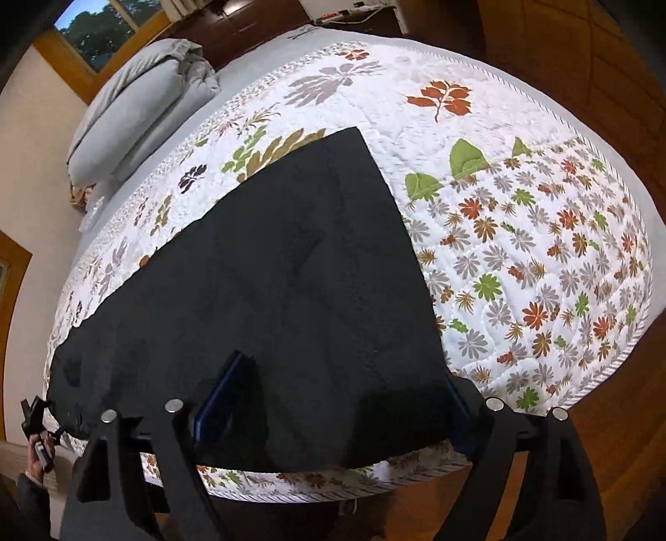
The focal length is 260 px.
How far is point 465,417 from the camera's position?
67mm

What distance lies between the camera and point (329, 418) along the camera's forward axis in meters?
0.116

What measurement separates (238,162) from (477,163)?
273 millimetres

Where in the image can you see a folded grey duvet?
[137, 104]

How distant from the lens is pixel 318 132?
0.231m

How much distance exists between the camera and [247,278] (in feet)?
0.543

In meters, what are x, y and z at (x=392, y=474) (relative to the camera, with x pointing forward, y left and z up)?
(0.120, -0.036, -0.115)

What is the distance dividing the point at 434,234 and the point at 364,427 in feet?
0.361

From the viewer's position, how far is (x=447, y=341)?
11.8 centimetres

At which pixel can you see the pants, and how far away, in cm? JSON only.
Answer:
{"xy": [299, 283], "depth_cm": 14.8}

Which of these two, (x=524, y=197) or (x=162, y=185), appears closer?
(x=524, y=197)

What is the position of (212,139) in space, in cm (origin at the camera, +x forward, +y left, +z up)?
(39.8, 23.5, 28.1)

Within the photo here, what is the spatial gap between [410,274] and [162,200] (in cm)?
47.3

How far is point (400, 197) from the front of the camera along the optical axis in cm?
15.4

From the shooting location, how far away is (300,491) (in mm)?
132

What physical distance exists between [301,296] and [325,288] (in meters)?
0.015

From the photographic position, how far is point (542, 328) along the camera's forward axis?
9.7 cm

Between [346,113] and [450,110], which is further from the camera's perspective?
[346,113]

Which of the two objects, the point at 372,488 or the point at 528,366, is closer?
the point at 528,366
